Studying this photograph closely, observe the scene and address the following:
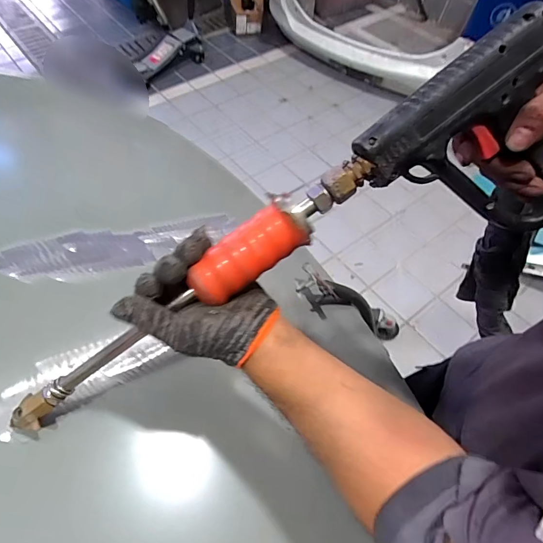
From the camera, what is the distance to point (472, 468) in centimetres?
31.4

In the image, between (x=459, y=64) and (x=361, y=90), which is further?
(x=361, y=90)

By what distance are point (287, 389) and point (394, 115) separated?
0.244 m

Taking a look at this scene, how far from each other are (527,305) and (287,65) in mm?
1974

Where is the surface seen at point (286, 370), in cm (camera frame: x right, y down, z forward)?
(1.2, 8.6, 33.8)

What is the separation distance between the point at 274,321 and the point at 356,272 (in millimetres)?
1477

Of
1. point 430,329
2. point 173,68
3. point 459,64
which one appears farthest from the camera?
point 173,68

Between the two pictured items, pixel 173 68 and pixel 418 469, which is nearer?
pixel 418 469

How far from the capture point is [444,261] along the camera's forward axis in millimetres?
1789

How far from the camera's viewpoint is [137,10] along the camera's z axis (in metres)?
2.301

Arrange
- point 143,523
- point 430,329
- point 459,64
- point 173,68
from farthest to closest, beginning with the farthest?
point 173,68
point 430,329
point 143,523
point 459,64

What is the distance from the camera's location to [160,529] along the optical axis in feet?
4.805

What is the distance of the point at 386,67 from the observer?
238.4 cm

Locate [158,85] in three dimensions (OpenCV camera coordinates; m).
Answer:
(-0.708, -1.159, 2.322)

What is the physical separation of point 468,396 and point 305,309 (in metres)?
0.236

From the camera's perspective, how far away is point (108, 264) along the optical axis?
0.523 metres

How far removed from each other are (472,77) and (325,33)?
2.519 meters

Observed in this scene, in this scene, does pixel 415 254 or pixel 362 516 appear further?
pixel 415 254

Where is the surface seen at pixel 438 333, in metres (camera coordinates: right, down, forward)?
(0.676, 0.256, 1.667)

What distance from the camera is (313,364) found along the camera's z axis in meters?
0.342

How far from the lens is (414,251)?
1745 mm

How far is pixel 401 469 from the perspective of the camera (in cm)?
31.0

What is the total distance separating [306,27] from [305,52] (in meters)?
0.140
